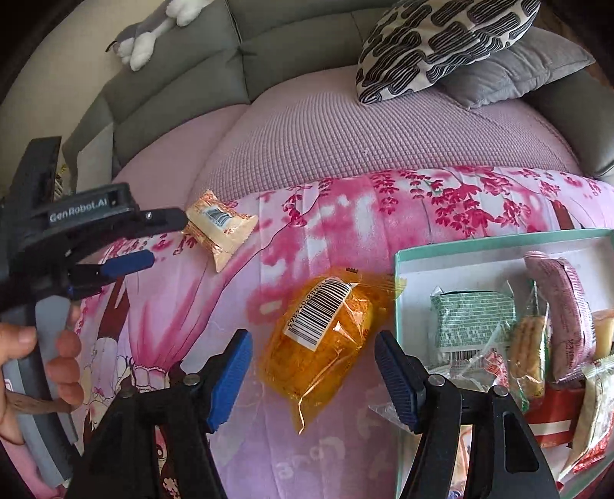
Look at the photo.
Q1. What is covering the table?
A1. A pink floral tablecloth

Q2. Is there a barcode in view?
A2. Yes, there are barcodes on some of the packets.

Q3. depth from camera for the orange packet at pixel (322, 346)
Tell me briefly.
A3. Roughly 12.9 cm.

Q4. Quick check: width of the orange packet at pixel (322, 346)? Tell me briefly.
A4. About 5.3 cm across.

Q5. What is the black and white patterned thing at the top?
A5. A cushion

